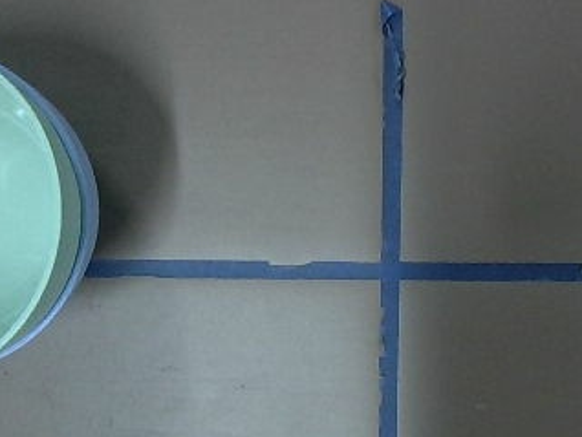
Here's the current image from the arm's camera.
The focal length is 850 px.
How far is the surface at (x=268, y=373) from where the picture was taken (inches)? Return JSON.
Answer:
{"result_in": 18}
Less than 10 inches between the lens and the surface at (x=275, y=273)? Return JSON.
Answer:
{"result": false}
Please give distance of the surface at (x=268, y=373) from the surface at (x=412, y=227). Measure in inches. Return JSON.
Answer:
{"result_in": 4}
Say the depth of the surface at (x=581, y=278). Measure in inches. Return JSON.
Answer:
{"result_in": 17}
